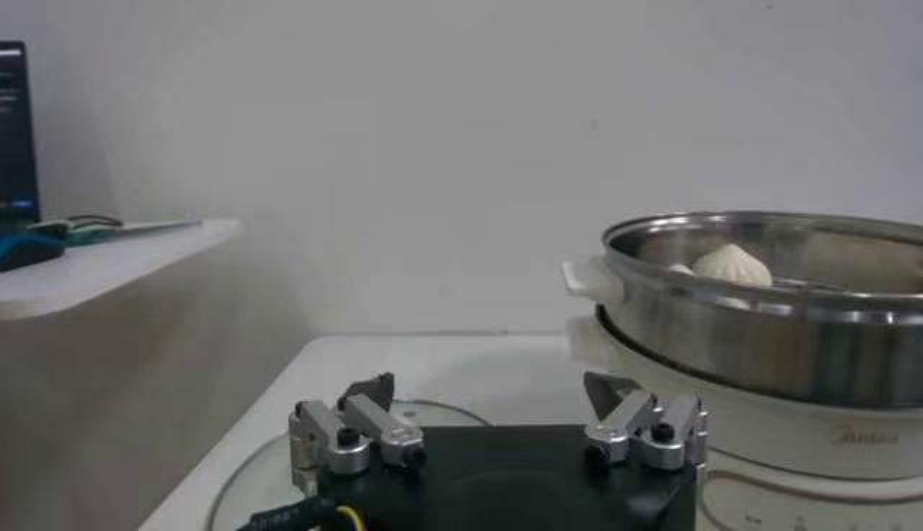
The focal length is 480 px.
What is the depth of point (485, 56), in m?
0.66
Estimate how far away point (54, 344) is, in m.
0.83
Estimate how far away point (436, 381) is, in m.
0.64
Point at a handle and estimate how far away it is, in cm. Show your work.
Pixel: (592, 283)
Edge pixels: (567, 290), (619, 279)
Apparent size = √((619 − 567)² + (290 − 279)²) = 53 px
Real size ≈ 4.3 cm
Distance from the camera = focal length × real size ÷ apparent size = 480 × 4.3 ÷ 53 = 38.9 cm
